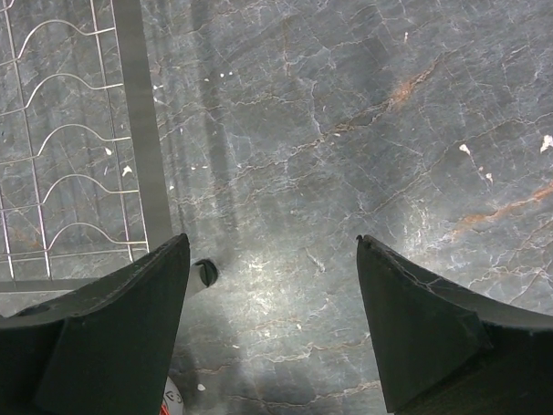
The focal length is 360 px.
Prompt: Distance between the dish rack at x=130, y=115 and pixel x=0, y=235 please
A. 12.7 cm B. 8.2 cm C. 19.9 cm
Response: C. 19.9 cm

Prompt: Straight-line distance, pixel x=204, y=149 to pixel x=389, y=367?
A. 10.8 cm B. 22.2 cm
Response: B. 22.2 cm

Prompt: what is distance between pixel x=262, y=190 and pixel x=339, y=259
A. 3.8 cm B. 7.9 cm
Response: B. 7.9 cm

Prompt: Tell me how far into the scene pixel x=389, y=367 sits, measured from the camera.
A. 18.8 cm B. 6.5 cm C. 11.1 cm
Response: C. 11.1 cm

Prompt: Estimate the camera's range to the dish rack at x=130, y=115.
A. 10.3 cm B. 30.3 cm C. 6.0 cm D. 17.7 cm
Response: B. 30.3 cm

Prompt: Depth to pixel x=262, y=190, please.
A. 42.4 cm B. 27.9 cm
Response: B. 27.9 cm

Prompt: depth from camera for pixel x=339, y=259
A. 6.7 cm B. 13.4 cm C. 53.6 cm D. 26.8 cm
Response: D. 26.8 cm

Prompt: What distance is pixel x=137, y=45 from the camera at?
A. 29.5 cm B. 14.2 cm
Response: A. 29.5 cm

